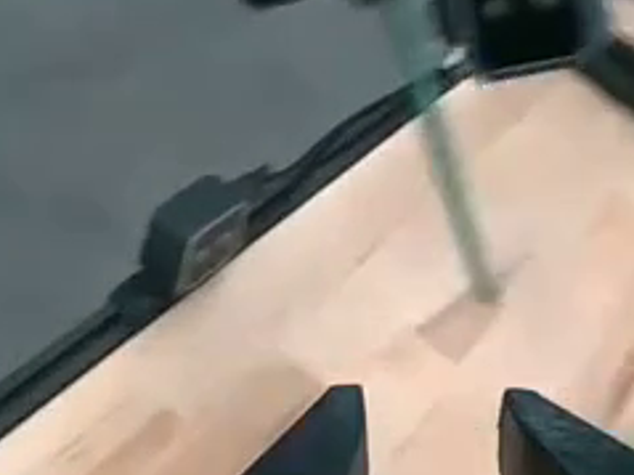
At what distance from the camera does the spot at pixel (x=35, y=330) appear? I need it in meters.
Roughly 1.312 m
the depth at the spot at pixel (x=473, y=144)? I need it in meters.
Roughly 0.623 m
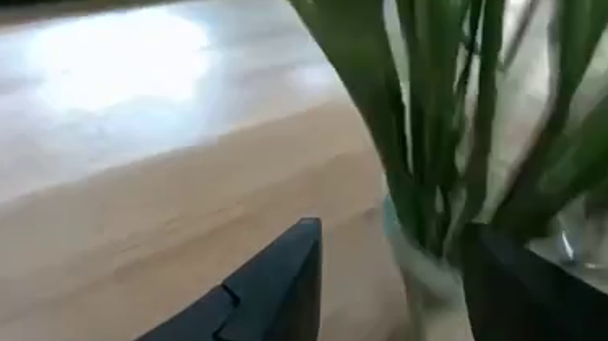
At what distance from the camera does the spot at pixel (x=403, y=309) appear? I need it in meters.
Roughly 0.268 m
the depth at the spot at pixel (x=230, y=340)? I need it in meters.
Roughly 0.062 m
